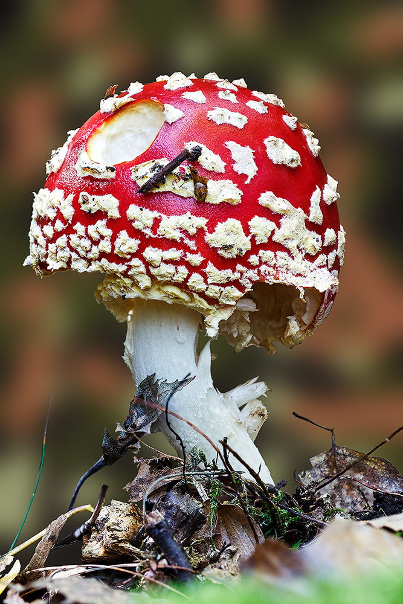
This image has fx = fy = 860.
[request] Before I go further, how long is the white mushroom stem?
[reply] roughly 6.3 cm
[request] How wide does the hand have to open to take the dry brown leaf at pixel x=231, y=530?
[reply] roughly 1.4 cm
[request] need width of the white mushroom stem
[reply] roughly 2.1 cm
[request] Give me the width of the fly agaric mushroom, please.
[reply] roughly 8.0 cm
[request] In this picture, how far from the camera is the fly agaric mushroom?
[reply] roughly 21.3 cm
